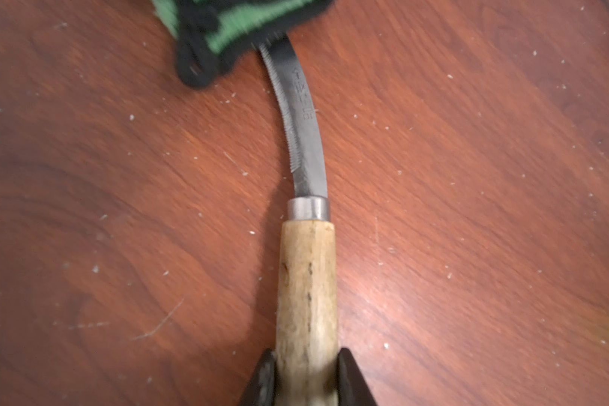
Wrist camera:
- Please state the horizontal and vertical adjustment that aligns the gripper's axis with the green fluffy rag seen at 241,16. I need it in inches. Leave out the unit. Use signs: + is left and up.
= (+1.0, +4.2)
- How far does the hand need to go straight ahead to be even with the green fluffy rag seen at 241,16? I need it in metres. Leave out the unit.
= 0.057
